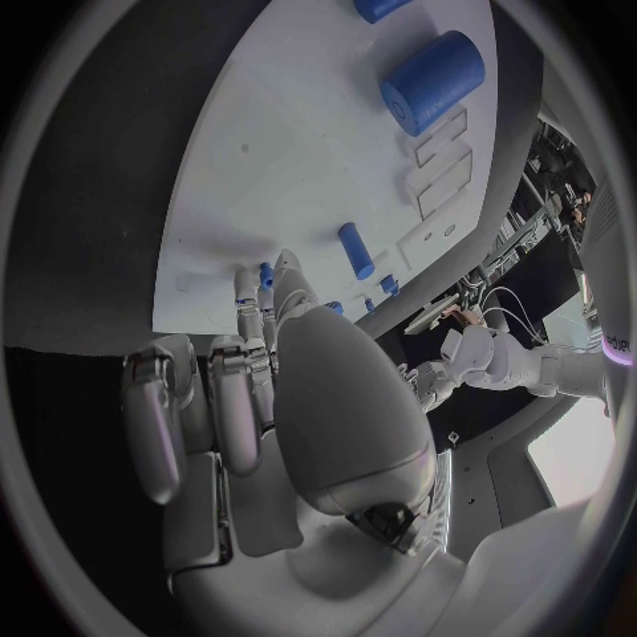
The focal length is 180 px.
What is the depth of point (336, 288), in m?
0.249
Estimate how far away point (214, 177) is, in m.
0.081
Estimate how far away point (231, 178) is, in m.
0.087
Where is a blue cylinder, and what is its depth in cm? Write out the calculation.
Position in the image: (358, 258)
Endpoints: (345, 224), (367, 276)
Size in pixels = √((367 - 345)² + (276 - 224)²) = 56 px
Physical size ≈ 4.1 cm
Depth = focal length × physical size / size in pixels = 180 × 4.1 / 56 = 13.2 cm
